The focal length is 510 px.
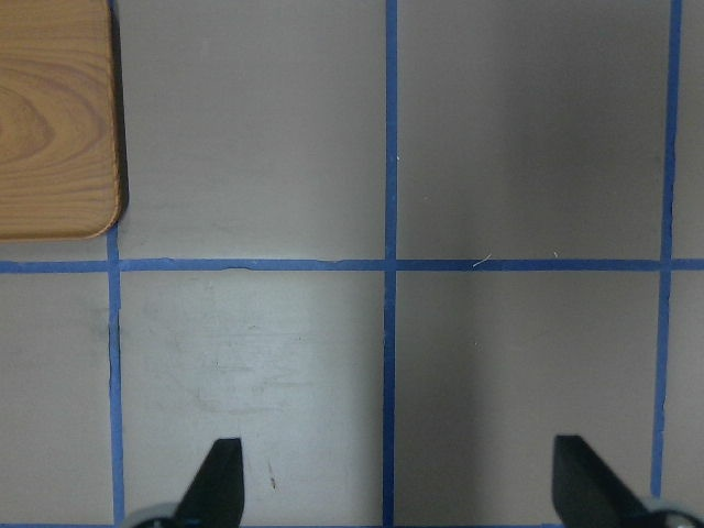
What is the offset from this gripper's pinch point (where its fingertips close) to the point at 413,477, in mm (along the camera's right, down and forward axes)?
(38, 134, 294)

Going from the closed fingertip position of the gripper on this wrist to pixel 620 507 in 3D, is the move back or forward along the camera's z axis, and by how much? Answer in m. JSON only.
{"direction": "back", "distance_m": 0.050}

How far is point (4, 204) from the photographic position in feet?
1.432

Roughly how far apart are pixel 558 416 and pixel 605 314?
10.0 cm

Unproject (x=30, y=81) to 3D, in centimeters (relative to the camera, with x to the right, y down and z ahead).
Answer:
(-27.9, -15.5, 43.2)

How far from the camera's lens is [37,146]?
43.4 centimetres

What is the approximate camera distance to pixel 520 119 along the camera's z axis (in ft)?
1.435

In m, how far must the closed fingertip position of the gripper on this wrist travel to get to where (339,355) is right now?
0.290

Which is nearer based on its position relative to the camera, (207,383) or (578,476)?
(578,476)

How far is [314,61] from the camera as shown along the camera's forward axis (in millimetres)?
434

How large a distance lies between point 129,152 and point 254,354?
206mm

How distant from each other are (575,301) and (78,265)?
435mm

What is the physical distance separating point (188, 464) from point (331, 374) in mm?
151

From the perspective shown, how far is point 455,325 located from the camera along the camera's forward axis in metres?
0.447

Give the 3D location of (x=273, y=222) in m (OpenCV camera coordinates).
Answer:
(-0.073, -0.035, 0.442)

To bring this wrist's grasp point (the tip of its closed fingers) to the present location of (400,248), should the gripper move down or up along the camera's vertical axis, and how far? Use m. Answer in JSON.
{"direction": "up", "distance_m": 0.071}

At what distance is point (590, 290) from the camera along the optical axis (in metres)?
0.446

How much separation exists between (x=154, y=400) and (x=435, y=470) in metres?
0.256

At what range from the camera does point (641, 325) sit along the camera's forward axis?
44.8 cm

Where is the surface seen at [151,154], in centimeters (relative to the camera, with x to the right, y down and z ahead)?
(-17.7, -9.3, 43.8)

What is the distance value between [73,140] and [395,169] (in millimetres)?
277

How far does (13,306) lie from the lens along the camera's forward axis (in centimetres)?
44.4

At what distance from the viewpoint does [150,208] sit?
44.0cm

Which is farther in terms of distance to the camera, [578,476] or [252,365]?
[252,365]
